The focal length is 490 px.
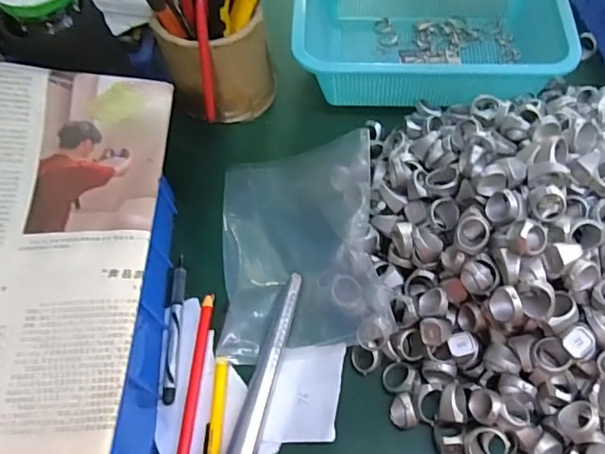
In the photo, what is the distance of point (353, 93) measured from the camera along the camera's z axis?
0.492m

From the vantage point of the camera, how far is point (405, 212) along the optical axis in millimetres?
391

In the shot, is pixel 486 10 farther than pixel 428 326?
Yes

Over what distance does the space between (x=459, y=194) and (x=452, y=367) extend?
132 millimetres

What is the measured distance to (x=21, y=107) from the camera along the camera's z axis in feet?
1.198

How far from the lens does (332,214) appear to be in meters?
0.433

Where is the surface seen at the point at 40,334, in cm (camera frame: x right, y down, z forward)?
(-14.6, 6.3, 29.9)

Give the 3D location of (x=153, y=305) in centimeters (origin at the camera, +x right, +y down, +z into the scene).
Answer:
(-11.4, 6.3, 40.1)

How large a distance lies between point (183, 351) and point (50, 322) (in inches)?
4.29

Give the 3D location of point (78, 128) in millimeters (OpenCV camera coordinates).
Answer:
(-148, -65, 365)

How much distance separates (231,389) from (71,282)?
133 mm

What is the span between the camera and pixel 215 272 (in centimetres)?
41.6

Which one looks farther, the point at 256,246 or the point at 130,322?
the point at 256,246

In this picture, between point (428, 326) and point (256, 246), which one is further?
point (256, 246)

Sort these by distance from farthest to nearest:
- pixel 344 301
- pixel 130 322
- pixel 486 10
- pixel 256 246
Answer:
pixel 486 10 → pixel 256 246 → pixel 344 301 → pixel 130 322

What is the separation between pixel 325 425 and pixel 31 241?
0.221 m

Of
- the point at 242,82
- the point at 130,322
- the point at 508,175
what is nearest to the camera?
the point at 130,322

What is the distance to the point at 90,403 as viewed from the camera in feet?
0.899

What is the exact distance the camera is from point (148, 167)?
35.1cm

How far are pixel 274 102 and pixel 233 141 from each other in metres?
0.064

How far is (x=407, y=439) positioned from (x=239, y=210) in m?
0.242

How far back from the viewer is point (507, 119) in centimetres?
37.8

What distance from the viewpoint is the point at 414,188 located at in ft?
1.255
